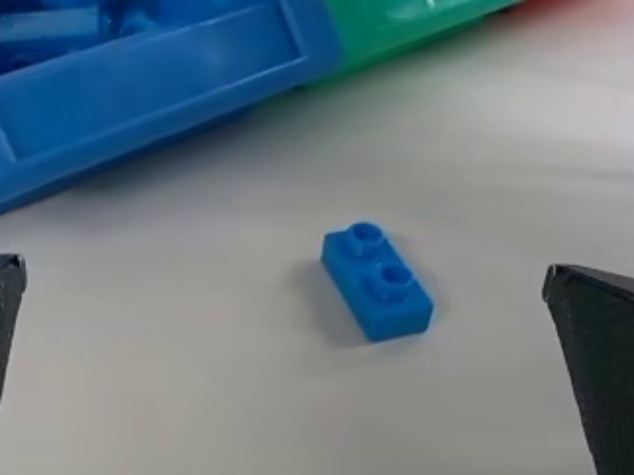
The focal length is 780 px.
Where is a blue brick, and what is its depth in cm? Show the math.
Pixel: (387, 303)
Edge pixels: (345, 230), (408, 334)
Size in pixels = sqrt((408 - 345)^2 + (334 - 230)^2) = 122 px
Actual size: about 3.1 cm
Distance = focal length * actual size / size in pixels = 780 * 3.1 / 122 = 19.8 cm
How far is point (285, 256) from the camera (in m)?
0.210
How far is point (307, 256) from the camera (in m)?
0.210
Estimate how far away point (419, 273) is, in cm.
20.6
